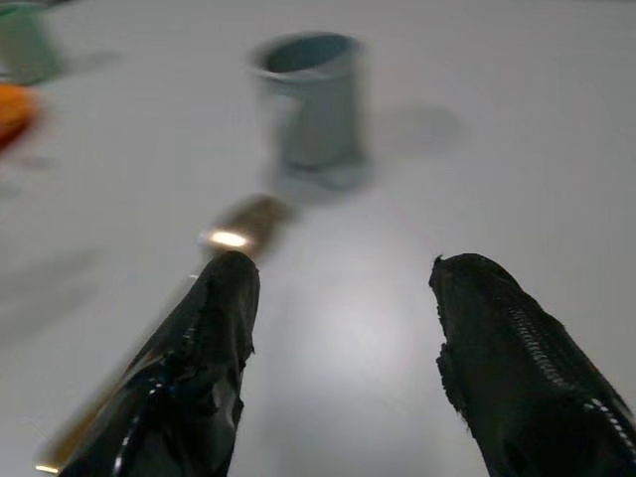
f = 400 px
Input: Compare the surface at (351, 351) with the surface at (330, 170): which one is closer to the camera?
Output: surface at (351, 351)
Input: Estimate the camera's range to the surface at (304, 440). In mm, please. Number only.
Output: 176
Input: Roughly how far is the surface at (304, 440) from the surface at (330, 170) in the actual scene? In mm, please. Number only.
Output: 193
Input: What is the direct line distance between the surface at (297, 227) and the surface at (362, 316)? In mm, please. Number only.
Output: 82
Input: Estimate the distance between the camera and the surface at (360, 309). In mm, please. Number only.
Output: 219
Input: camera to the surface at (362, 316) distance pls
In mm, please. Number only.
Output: 216
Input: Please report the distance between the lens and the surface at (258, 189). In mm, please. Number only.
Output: 296
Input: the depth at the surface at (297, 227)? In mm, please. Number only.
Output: 270
